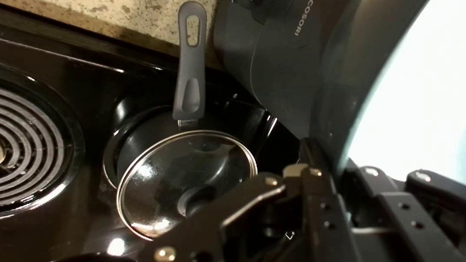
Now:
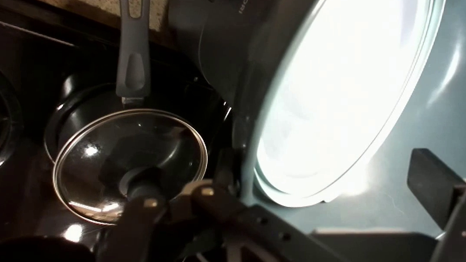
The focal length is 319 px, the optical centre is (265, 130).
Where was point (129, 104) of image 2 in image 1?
[184, 126]
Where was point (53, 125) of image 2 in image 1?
[111, 149]
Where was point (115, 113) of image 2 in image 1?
[173, 136]
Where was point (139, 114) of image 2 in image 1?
[195, 135]
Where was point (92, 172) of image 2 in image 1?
[150, 193]
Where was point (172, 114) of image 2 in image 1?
[224, 134]
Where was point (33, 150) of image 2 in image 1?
[92, 173]
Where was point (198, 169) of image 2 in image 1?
hidden
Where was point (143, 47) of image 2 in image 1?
[200, 72]
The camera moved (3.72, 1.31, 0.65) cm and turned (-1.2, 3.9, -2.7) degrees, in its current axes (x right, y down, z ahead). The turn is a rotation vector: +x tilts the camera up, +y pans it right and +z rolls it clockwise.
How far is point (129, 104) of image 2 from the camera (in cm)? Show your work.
In image 1: (184, 126)
Lens distortion: small
Corrected for the turn = (184, 126) rotated by (1.2, -3.9, 2.7) degrees = (161, 115)
Shift in x = 161 − 129 = 32 px
Pixels from centre = 161 − 265 = -104 px
Depth = (focal length × move right − pixels from centre × move ahead) / shift = (319 × 3.72 − (-104) × 0.65) / 32 = (1186.68 − (-67.6)) / 32 = 1254.28 / 32 = 39.2 cm
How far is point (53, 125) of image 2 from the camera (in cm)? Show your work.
In image 1: (111, 149)
Lens distortion: small
Corrected for the turn = (111, 149) rotated by (1.2, -3.9, 2.7) degrees = (83, 135)
Shift in x = 83 − 53 = 30 px
Pixels from centre = 83 − 265 = -182 px
Depth = (focal length × move right − pixels from centre × move ahead) / shift = (319 × 3.72 − (-182) × 0.65) / 30 = (1186.68 − (-118.3)) / 30 = 1304.98 / 30 = 43.5 cm
